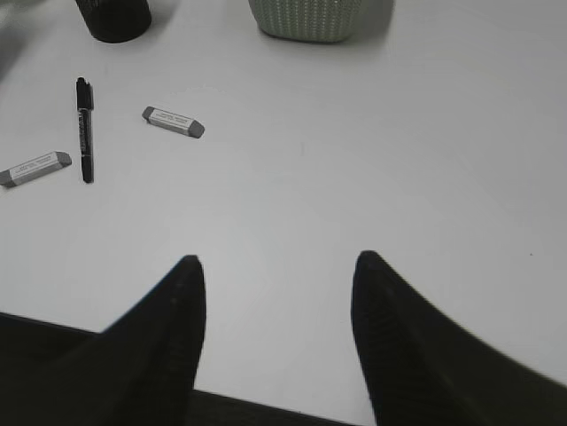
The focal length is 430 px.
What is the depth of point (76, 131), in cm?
45.7
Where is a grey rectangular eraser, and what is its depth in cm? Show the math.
Position in the image: (182, 124)
Opposite edges: (143, 112), (204, 131)
Size in the image = sqrt((204 - 143)^2 + (131 - 112)^2) = 64 px
Real size ≈ 6.7 cm
Distance = focal length * real size / size in the image = 430 * 6.7 / 64 = 45.0 cm
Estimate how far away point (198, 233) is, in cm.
39.3
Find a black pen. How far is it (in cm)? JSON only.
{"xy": [85, 106], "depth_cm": 46.4}
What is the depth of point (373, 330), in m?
0.101
